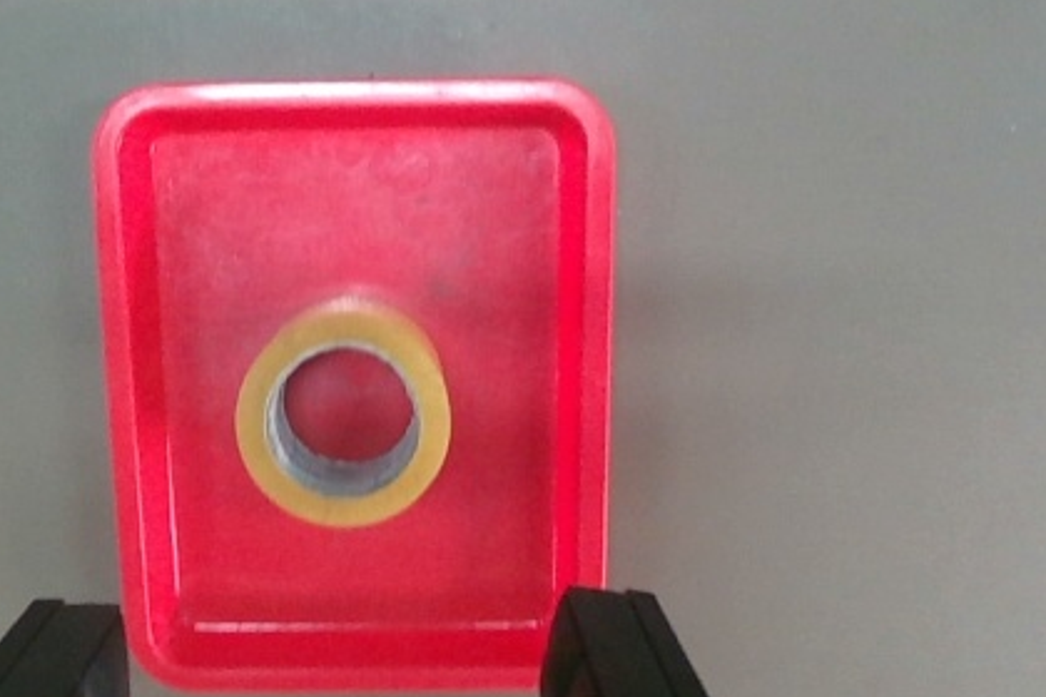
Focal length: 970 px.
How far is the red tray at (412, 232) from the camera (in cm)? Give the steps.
Actual size ~ 33.2 cm
Opposite edges: (354, 83), (354, 688)
Apparent size = 688 - 83 = 605 px
Distance from the camera = focal length * actual size / apparent size = 970 * 33.2 / 605 = 53.2 cm
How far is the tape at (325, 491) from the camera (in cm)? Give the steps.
Actual size ~ 11.7 cm
Opposite edges: (267, 496), (427, 336)
Apparent size = sqrt((427 - 267)**2 + (496 - 336)**2) = 226 px
Distance from the camera = focal length * actual size / apparent size = 970 * 11.7 / 226 = 50.2 cm
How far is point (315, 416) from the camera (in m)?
0.542
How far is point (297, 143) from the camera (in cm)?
51.6
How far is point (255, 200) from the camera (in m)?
0.521
